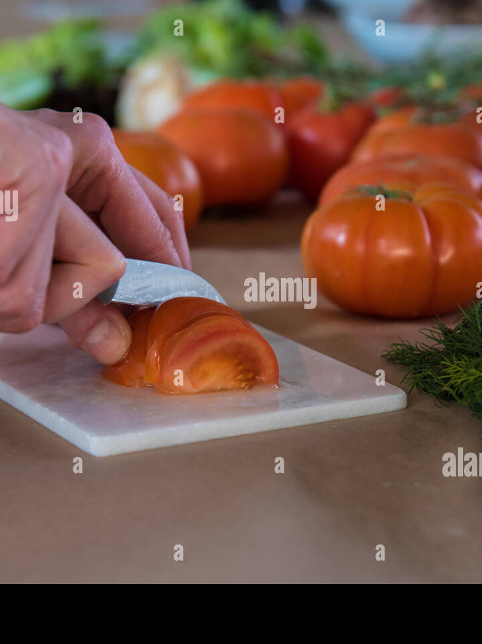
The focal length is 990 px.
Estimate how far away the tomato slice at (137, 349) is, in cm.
127.9
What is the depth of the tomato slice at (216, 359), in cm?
124.5
